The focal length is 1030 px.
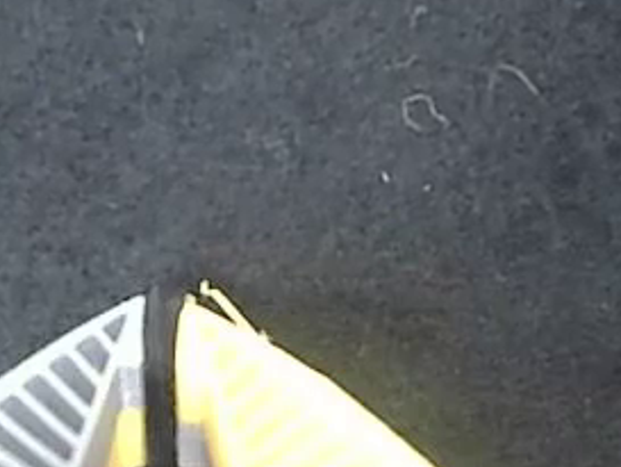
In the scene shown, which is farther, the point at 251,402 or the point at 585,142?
the point at 585,142

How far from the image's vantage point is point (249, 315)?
13.0cm

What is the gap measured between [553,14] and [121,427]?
69 millimetres

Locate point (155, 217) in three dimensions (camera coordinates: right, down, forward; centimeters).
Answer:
(-1.9, -0.2, 12.6)

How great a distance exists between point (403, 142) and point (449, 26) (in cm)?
1.5

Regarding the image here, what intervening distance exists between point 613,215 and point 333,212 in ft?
0.114

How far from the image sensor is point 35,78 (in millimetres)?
120

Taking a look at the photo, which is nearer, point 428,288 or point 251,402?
point 251,402

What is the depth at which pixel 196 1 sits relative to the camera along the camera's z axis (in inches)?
4.71

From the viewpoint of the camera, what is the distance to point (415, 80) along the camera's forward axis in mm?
125

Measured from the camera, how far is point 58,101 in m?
0.121

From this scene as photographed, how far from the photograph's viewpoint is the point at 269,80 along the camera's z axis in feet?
0.404

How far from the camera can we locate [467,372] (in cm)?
13.6

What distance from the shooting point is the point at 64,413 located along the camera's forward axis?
105 mm

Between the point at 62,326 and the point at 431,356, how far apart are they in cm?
4.7

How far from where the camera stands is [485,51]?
0.412 feet

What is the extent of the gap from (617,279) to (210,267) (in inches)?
2.02

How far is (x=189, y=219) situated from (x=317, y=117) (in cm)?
2.0

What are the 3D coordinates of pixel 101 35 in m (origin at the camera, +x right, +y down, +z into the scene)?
(-0.025, -0.023, 0.119)

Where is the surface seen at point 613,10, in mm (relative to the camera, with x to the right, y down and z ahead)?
(36, -27, 126)
